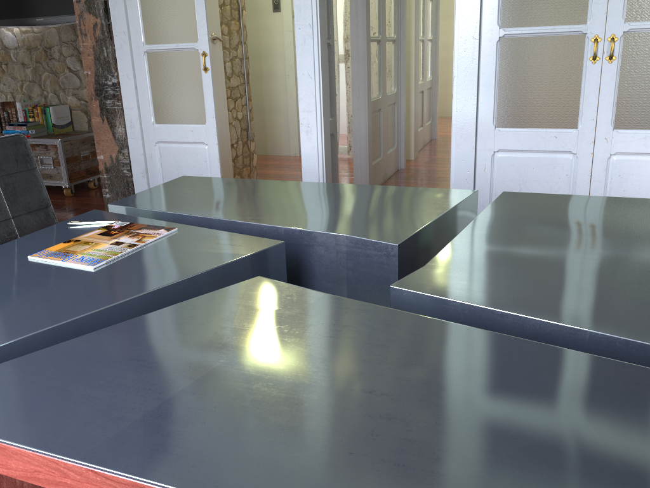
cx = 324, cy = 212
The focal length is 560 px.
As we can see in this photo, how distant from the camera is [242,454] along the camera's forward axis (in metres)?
0.69

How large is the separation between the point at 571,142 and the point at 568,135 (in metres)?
0.04

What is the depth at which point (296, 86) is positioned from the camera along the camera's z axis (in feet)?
19.6

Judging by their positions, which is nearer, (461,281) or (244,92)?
(461,281)

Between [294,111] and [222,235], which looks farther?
[294,111]

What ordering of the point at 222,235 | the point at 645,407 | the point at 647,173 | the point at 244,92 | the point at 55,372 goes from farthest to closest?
the point at 244,92 → the point at 647,173 → the point at 222,235 → the point at 55,372 → the point at 645,407

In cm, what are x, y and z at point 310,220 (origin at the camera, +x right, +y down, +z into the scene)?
(-4, 2, 161)

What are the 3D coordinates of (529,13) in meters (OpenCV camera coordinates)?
(0.91, -0.88, 2.49)

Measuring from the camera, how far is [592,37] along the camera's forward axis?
7.93 ft

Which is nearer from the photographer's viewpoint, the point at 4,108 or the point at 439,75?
the point at 4,108

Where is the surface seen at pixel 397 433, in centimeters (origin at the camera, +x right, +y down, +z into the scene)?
(9, 28, 71)

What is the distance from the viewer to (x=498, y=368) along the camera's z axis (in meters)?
0.85

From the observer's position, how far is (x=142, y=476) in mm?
658

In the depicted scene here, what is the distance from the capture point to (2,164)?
1635mm

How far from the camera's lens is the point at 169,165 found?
11.1 feet

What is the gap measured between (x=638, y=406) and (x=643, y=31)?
2.12 meters

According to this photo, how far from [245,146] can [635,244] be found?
12.6ft

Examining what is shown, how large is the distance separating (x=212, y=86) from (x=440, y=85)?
641cm

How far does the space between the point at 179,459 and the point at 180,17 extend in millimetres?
2842

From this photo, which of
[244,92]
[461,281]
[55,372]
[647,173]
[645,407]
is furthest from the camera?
[244,92]

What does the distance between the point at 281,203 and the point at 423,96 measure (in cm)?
477

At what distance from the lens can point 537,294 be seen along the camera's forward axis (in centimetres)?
109

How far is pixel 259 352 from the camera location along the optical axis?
0.92 meters
